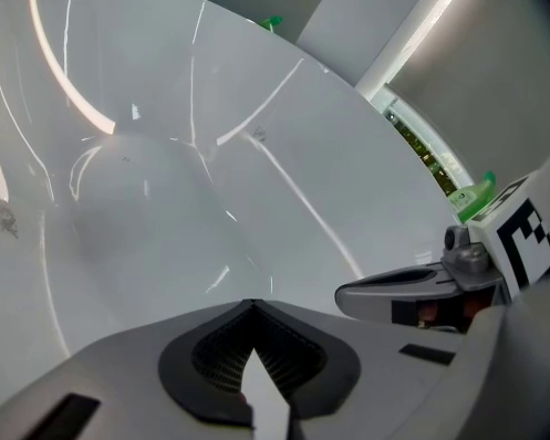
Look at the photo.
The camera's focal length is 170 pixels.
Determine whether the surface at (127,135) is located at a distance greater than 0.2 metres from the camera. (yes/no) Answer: Yes
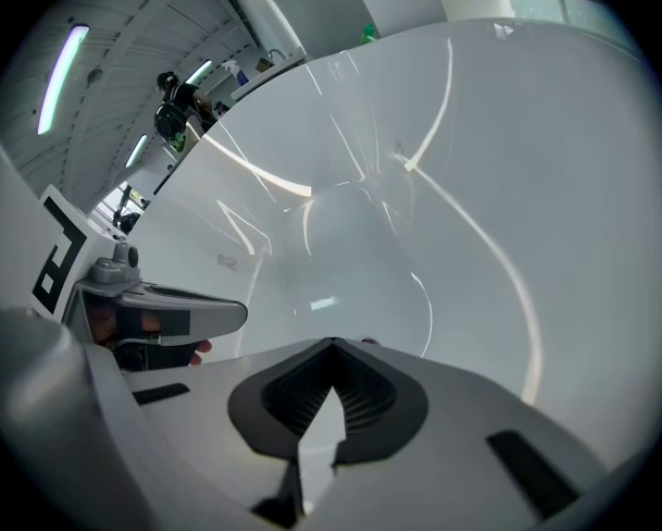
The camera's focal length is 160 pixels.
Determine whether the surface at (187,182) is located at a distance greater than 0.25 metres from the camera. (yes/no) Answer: Yes
